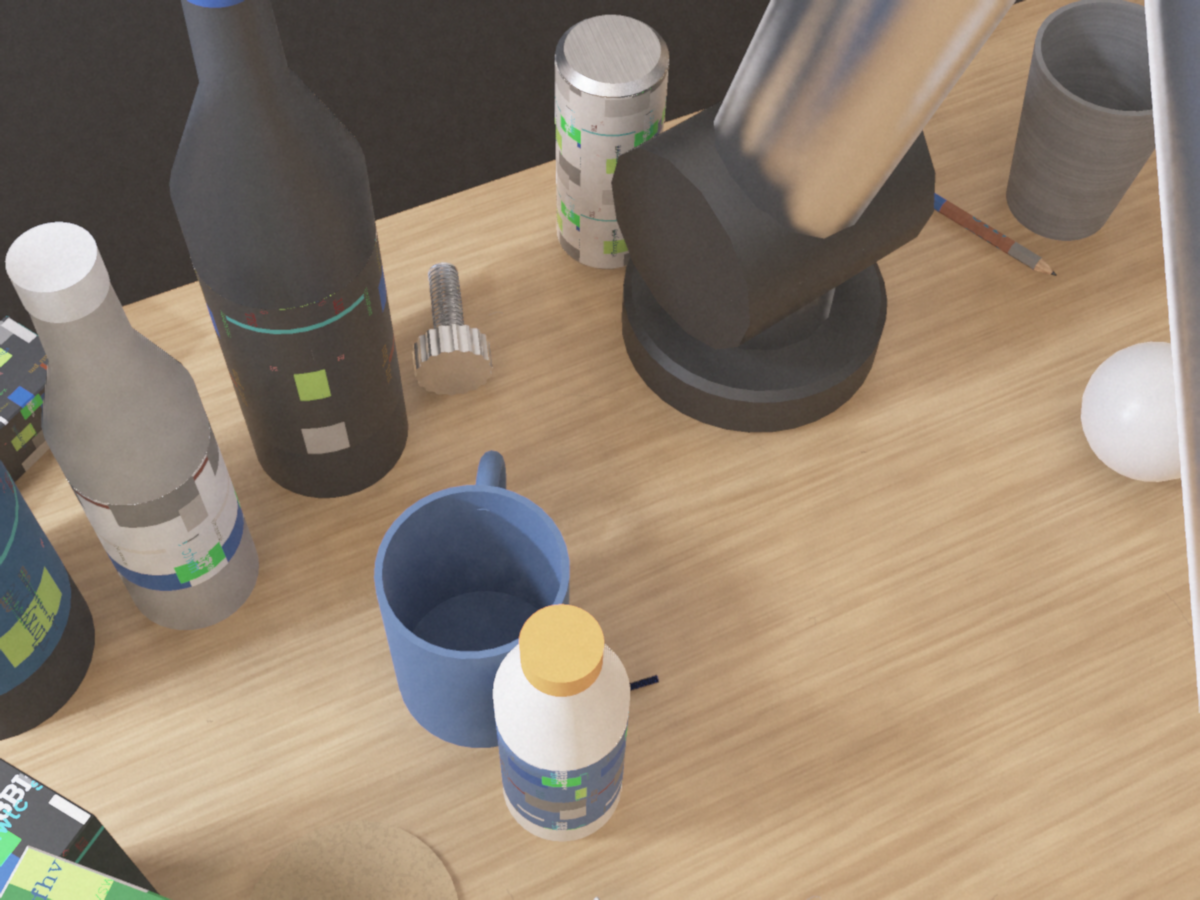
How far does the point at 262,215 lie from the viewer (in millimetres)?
564

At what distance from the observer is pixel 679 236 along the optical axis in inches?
26.59

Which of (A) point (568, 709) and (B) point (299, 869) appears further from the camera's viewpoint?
(B) point (299, 869)

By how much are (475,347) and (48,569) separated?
224 millimetres

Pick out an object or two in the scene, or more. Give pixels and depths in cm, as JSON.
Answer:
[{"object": "mug", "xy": [465, 597], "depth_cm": 70.0}, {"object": "ball", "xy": [1134, 413], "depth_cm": 69.9}]

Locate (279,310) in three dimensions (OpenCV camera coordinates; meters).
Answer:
(-0.127, -0.055, 0.604)

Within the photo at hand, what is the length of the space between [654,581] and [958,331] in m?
0.22

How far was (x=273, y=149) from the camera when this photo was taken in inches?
21.71

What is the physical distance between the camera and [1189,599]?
711 millimetres

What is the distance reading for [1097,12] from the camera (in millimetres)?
772

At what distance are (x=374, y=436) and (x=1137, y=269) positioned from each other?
417 millimetres

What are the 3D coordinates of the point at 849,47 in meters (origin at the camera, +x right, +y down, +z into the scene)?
(0.087, -0.141, 0.532)

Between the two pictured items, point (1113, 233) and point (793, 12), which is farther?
point (1113, 233)

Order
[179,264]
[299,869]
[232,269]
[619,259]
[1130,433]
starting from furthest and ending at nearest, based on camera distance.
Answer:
[179,264], [619,259], [1130,433], [299,869], [232,269]

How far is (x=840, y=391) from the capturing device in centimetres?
74.3

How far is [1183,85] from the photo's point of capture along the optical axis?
297mm

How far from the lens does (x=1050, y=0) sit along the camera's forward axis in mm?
923

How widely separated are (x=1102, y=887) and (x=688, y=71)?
884mm
